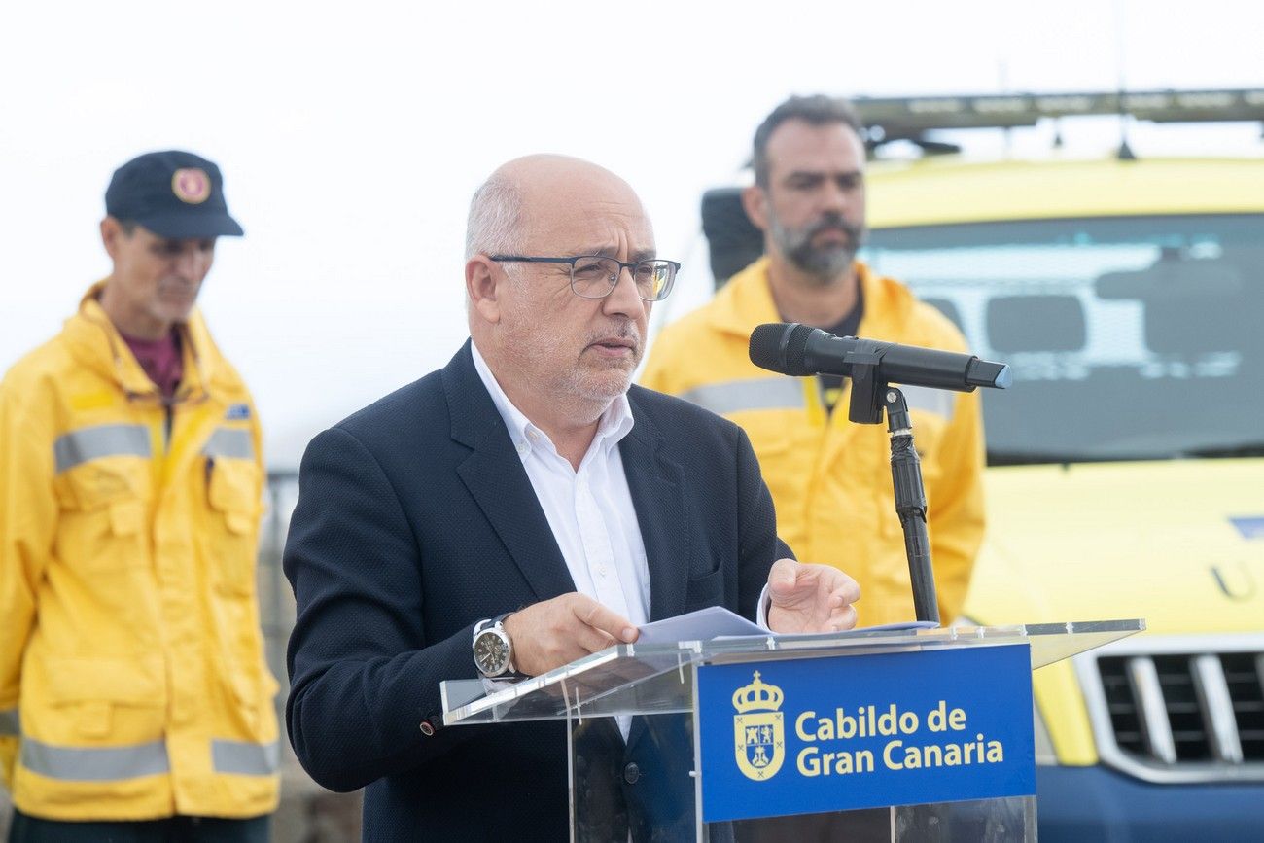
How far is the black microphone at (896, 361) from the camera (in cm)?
525.0
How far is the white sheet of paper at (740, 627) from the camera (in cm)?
444.3
